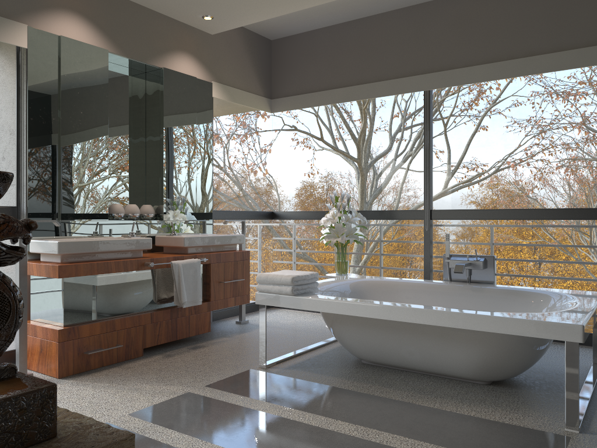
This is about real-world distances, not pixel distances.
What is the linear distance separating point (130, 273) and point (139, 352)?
0.57 meters

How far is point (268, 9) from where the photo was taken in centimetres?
440

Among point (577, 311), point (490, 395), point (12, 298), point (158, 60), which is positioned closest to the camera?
point (12, 298)

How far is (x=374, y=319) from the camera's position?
323 cm

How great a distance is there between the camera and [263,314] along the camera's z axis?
11.3 feet

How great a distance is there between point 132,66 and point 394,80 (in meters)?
2.39

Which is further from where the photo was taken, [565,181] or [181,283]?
[565,181]

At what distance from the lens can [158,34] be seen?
4.47 metres

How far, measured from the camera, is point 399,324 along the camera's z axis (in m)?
3.14

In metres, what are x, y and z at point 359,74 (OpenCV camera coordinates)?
(0.61, -1.44, 5.17)

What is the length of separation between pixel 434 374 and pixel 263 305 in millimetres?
1180

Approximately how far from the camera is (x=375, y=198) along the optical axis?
18.4 metres

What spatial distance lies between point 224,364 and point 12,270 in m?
4.70

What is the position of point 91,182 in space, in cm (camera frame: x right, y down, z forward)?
(-156, -28, 391)

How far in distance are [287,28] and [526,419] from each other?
171 inches

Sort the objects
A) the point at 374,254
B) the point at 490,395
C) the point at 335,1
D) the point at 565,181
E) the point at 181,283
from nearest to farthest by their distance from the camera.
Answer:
the point at 490,395 < the point at 181,283 < the point at 335,1 < the point at 374,254 < the point at 565,181

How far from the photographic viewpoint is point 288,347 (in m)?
4.00

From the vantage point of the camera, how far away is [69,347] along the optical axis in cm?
327

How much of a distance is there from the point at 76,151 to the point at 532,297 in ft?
11.2

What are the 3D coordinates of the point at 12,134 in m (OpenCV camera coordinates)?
(-4.04, -1.19, 7.31)

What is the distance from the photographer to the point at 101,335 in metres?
3.47

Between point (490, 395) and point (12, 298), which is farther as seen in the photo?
point (490, 395)

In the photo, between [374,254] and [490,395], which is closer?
[490,395]
